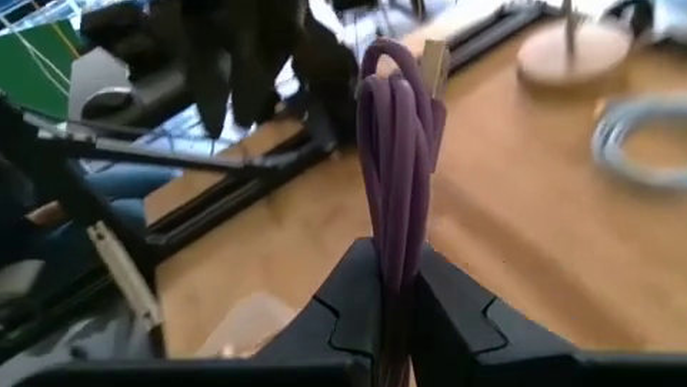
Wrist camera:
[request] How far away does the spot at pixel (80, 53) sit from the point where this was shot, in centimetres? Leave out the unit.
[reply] 280.6
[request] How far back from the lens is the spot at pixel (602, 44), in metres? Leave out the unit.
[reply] 0.589
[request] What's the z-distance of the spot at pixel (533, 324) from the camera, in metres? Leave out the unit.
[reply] 0.066
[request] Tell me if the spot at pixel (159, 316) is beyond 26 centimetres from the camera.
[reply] Yes.
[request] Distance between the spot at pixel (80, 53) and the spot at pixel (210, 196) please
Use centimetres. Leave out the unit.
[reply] 265.4
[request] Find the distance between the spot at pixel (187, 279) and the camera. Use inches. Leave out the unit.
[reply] 25.1
